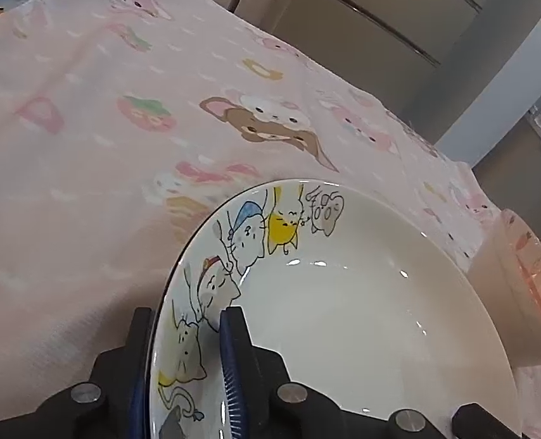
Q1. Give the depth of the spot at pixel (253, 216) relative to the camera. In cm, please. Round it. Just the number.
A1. 15

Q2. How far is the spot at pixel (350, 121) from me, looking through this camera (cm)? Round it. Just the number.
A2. 34

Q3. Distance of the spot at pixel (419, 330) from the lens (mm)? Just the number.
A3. 200

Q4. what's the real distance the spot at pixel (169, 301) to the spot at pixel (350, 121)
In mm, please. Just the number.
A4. 276

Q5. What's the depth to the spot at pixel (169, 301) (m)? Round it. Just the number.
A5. 0.11

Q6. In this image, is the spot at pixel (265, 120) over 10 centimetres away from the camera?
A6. Yes.

